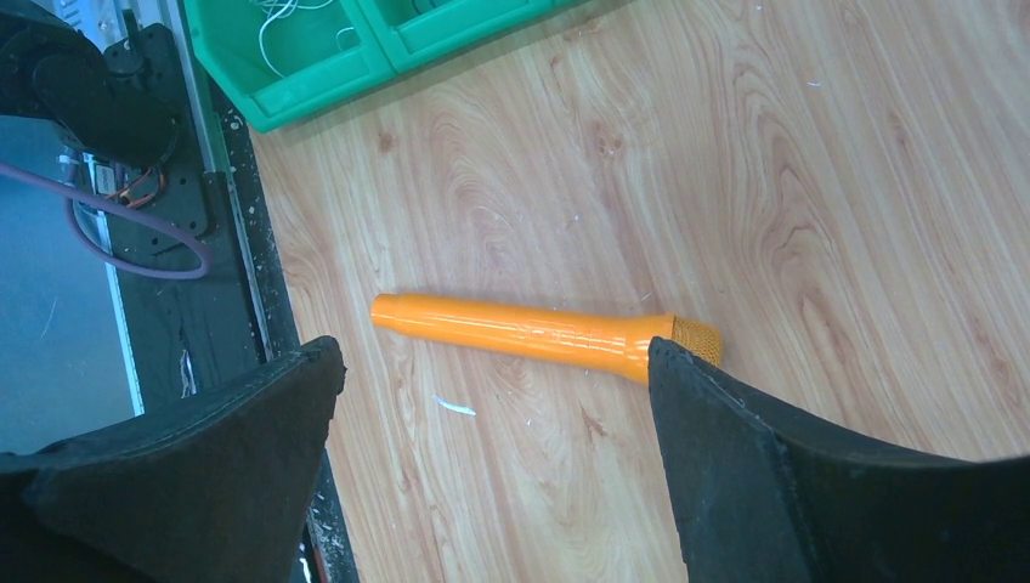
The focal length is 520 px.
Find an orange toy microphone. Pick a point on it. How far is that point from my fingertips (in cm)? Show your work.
Where the fingertips would meet: pixel (488, 351), depth ≈ 14.9 cm
Orange toy microphone: pixel (584, 340), depth ≈ 32.4 cm
Forward = object depth - fingertip depth = 32.4 - 14.9 = 17.5 cm
Right of the fingertips ≈ 5.3 cm
Down from the fingertips ≈ 1.4 cm
Distance = √(forward² + right² + down²) = √(17.5² + 5.3² + 1.4²) = 18.3 cm
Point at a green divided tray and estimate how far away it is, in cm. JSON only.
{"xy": [426, 24], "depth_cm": 35.6}
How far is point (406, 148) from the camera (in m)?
0.402
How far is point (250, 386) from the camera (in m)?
0.103
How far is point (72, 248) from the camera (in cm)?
46.9
